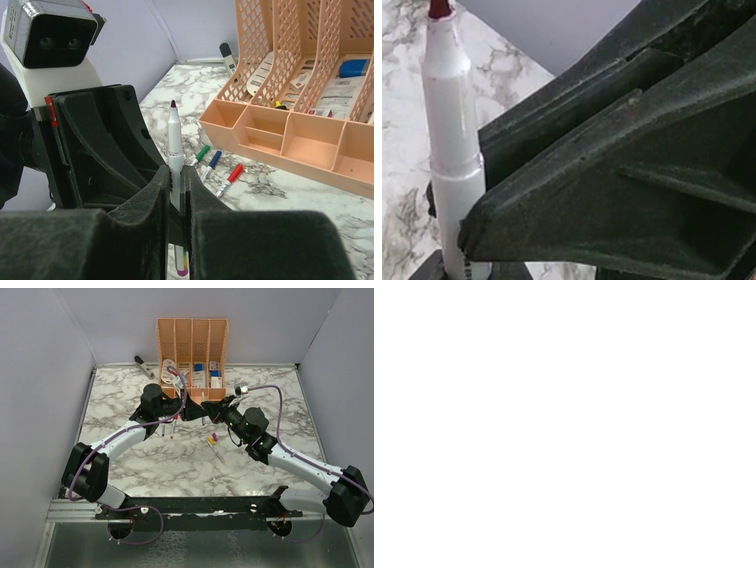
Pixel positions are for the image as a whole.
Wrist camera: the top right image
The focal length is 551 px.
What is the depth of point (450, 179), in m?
0.11
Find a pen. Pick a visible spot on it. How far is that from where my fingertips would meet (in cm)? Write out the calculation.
Where the fingertips would meet: at (472, 263), depth ≈ 14.9 cm
Pen: at (444, 104), depth ≈ 9.7 cm
Forward = object depth − fingertip depth = 9.7 − 14.9 = -5.2 cm
Right of the fingertips ≈ -0.2 cm
Down from the fingertips ≈ -3.4 cm
Distance = √(forward² + right² + down²) = √((-5.2)² + (-0.2)² + (-3.4)²) = 6.2 cm
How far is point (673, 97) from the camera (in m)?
0.11
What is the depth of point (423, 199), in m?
0.48
